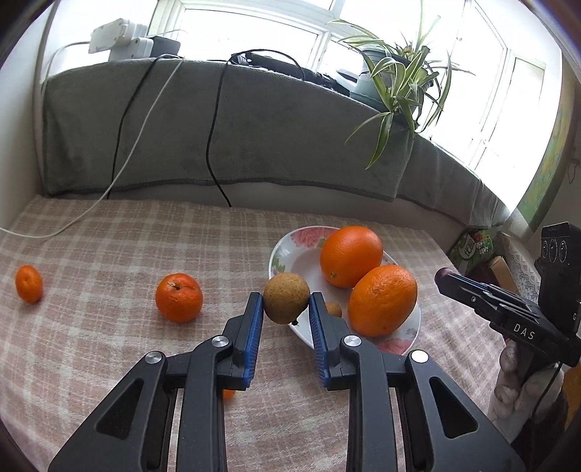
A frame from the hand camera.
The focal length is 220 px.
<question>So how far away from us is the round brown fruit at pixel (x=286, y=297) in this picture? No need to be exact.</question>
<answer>0.11 meters</answer>
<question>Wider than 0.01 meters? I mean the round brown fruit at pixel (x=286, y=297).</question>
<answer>Yes</answer>
